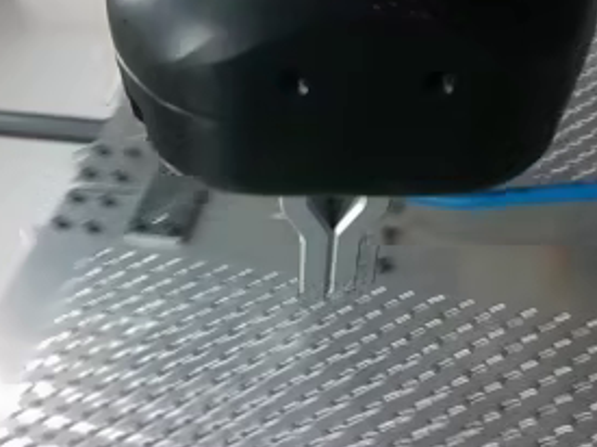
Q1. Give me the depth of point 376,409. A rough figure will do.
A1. 0.41 metres

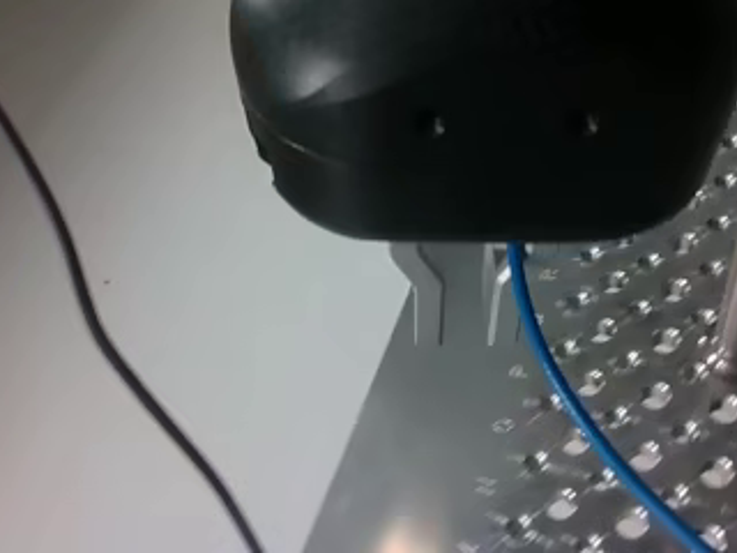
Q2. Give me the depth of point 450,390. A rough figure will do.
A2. 0.23 metres

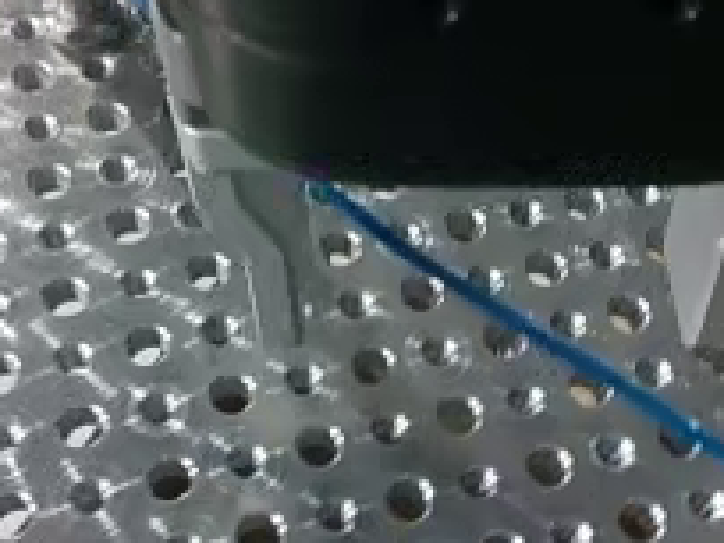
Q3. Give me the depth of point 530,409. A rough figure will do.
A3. 0.22 metres

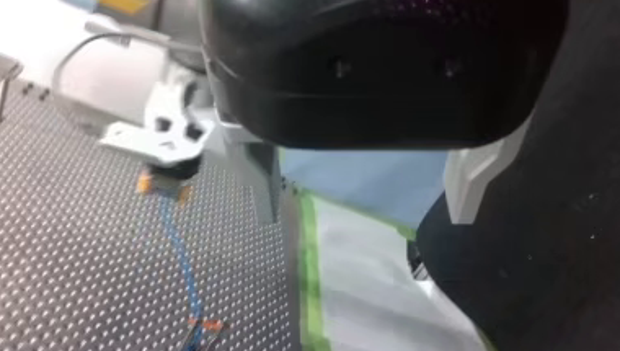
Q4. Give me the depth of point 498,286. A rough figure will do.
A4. 0.97 metres

